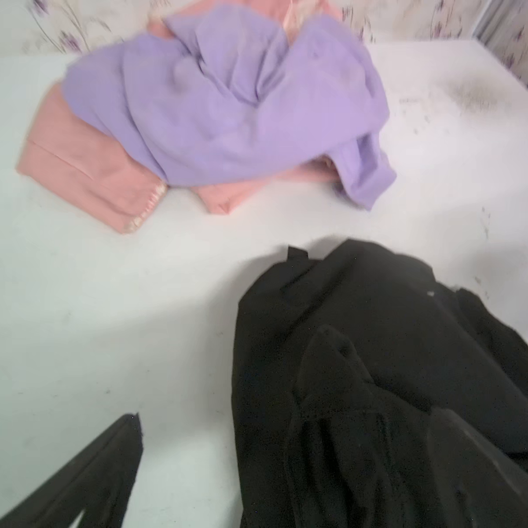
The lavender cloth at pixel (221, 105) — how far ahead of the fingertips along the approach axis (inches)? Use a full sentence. The approach depth from the fingertips to the lavender cloth at pixel (221, 105) is about 8.8 in.
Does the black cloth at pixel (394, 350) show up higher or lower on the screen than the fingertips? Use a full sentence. In the photo, the black cloth at pixel (394, 350) appears higher than the fingertips.
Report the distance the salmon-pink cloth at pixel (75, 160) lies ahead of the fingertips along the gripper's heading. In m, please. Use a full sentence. Along the gripper's pointing direction, the salmon-pink cloth at pixel (75, 160) lies ahead of the fingertips by 0.239 m.
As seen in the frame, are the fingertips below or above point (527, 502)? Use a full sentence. In the frame, the fingertips are above point (527, 502).
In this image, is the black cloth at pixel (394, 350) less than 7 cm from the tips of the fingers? no
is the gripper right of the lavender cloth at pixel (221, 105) yes
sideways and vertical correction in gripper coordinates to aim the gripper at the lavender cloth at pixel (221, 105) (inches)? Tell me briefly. It's 2.1 in left and 3.3 in up.
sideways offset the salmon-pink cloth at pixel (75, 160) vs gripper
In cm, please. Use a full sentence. The left-right offset of the salmon-pink cloth at pixel (75, 160) with respect to the end effector is 20.3 cm left.
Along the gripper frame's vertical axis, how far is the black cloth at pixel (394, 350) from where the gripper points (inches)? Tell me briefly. Go 1.9 in down.
